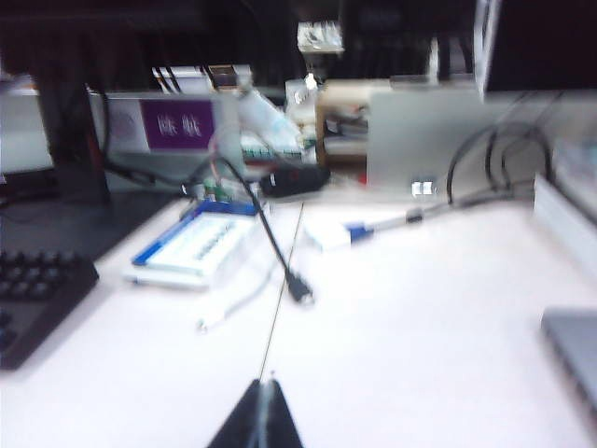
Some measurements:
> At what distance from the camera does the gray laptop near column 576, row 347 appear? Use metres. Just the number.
0.326
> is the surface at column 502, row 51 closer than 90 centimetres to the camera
yes
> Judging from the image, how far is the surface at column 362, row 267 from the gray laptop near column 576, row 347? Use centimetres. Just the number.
21.4
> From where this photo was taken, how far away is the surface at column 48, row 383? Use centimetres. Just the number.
34.1
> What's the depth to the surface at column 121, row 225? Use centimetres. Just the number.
57.3
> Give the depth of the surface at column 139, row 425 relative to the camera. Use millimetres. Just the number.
302
